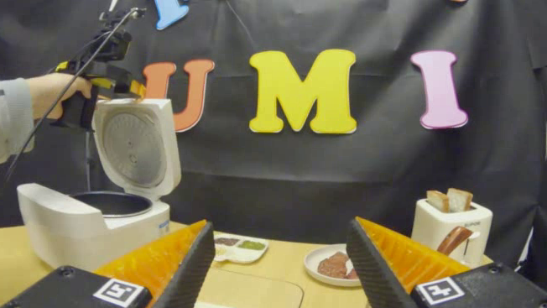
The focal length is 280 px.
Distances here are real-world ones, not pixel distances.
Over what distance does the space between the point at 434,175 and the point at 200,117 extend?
2.549 ft

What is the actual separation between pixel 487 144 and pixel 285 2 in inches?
34.60

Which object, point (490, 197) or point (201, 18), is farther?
point (201, 18)

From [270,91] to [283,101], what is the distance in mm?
54

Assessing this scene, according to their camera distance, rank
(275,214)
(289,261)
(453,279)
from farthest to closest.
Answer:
(275,214)
(289,261)
(453,279)

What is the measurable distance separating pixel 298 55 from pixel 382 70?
0.899 ft

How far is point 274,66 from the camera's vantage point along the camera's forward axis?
2.691ft

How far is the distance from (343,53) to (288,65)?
185 mm

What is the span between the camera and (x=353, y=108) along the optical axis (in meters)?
0.768

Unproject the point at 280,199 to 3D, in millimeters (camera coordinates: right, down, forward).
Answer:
(22, 159, 817)

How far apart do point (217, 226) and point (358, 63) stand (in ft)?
2.465

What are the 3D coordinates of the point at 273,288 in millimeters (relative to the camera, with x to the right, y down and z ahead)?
(-1, 311, 485)

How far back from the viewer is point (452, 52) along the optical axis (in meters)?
0.676

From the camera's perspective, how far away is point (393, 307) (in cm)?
7.8

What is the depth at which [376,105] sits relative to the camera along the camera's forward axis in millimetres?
750

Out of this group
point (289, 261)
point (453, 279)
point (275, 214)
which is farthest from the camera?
point (275, 214)

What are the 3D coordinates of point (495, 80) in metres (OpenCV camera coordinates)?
(0.735, -0.239, 0.630)

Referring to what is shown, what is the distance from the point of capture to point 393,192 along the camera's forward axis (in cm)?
73.5

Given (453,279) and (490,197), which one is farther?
(490,197)

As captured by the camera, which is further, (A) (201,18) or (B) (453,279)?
(A) (201,18)

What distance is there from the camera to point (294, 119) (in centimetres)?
80.8

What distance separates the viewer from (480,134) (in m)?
0.654

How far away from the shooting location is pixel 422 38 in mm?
705
